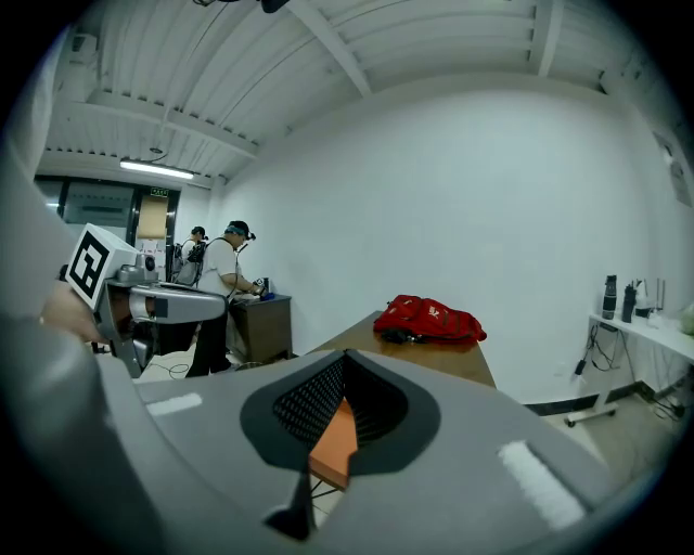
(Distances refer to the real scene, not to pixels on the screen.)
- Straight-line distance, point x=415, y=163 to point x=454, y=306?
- 94.7 centimeters.
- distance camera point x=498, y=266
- 73.0 centimeters.
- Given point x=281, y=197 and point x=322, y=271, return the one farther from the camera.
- Point x=281, y=197.
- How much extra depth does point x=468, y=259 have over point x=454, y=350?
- 30.5 centimeters.
